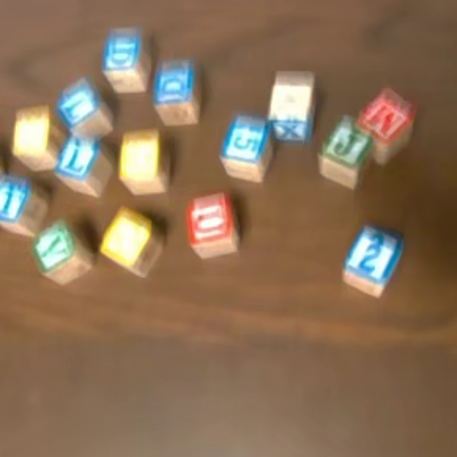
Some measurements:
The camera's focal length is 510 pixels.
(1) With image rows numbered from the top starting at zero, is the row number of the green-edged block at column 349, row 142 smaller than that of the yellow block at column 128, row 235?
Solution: yes
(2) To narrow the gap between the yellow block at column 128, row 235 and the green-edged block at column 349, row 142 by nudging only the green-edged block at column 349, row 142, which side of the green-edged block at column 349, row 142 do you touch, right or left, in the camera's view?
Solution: right
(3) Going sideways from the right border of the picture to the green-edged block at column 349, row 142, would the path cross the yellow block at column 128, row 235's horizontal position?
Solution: no
